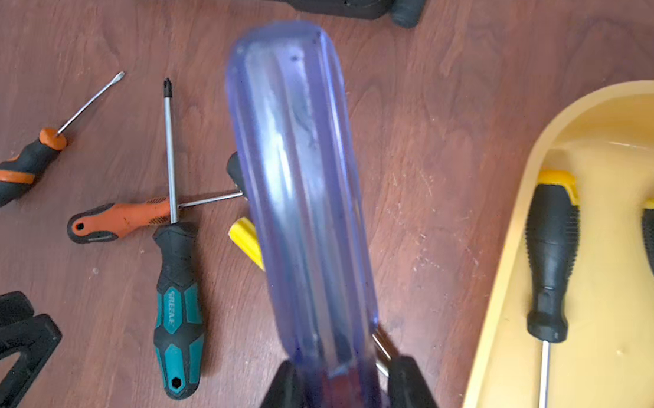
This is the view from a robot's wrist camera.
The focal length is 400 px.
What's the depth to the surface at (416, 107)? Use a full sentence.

The surface at (416, 107) sits 25.5 cm from the camera.

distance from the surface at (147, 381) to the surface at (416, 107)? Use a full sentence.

The straight-line distance between the surface at (147, 381) and the surface at (416, 107) is 27.4 cm.

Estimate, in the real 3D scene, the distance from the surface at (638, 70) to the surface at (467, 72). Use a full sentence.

The surface at (638, 70) and the surface at (467, 72) are 9.7 cm apart.

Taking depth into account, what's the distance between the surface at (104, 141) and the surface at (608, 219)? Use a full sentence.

The surface at (608, 219) lies at a distance from the surface at (104, 141) of about 36.1 cm.

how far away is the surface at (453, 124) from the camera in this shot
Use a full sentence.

The camera is separated from the surface at (453, 124) by 24.8 cm.

